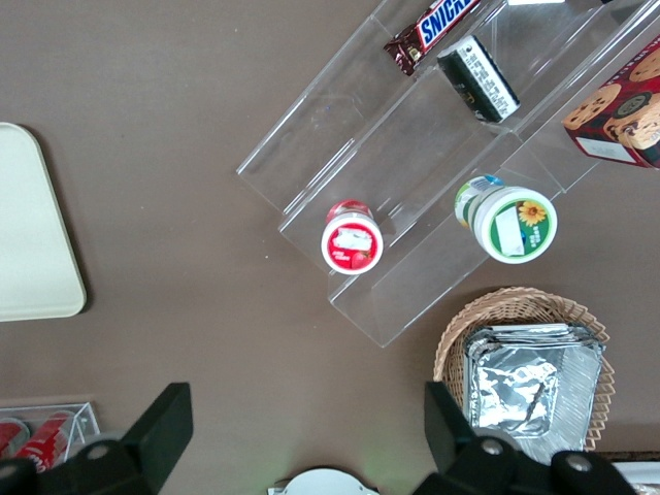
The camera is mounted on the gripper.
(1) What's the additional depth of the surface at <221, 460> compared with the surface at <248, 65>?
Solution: approximately 19.4 cm
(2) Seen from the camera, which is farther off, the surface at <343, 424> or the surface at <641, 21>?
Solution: the surface at <343, 424>
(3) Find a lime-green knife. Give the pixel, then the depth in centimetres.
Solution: no lime-green knife in view
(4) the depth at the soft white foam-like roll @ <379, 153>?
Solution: not found
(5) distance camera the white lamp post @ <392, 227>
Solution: not visible
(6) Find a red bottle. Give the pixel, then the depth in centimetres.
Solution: <352, 237>, 35.0 cm
